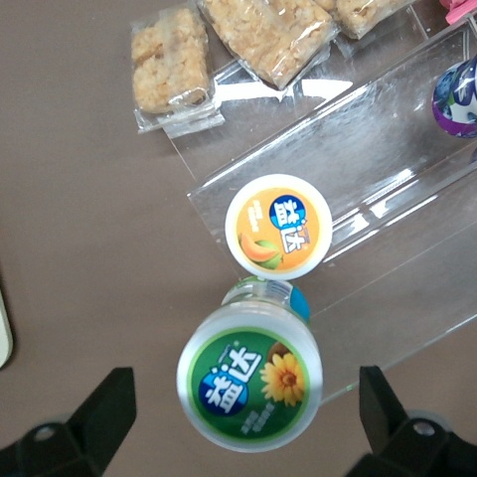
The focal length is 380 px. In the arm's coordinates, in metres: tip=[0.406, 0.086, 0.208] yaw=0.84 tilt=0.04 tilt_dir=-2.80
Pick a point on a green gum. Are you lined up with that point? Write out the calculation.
Green gum: pixel (249, 387)
Going straight down, the gripper lands at: (250, 370)
Offset right in the picture ≈ 0.001 m
Offset up in the picture ≈ -0.001 m
Picture right, in the arm's axes = (cos(yaw), sin(yaw)) = (cos(0.84), sin(0.84)) = (0.667, 0.745)
Picture up, in the arm's axes = (-sin(yaw), cos(yaw)) = (-0.745, 0.667)
Move = offset right · picture right + offset up · picture up = 0.001 · (0.667, 0.745) + (-0.001) · (-0.745, 0.667) = (0.001, 0.000) m
New position = tip + move = (0.406, 0.086) + (0.001, 0.000) = (0.407, 0.086) m
Length of the move = √(0.001² + 0.000²) = 0.001 m
Lined up (within 0.02 m)? 0.001 < 0.02, so yes
